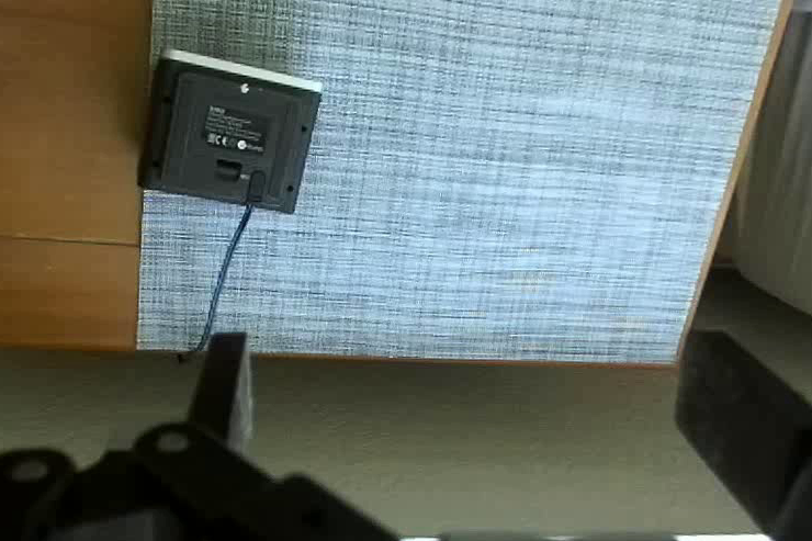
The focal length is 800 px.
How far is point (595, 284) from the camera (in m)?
0.642
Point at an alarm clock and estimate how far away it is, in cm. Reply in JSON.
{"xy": [234, 134], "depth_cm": 48.2}
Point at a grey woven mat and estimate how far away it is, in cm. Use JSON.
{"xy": [487, 134], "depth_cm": 57.8}
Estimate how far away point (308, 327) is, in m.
0.607
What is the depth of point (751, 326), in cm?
87.1
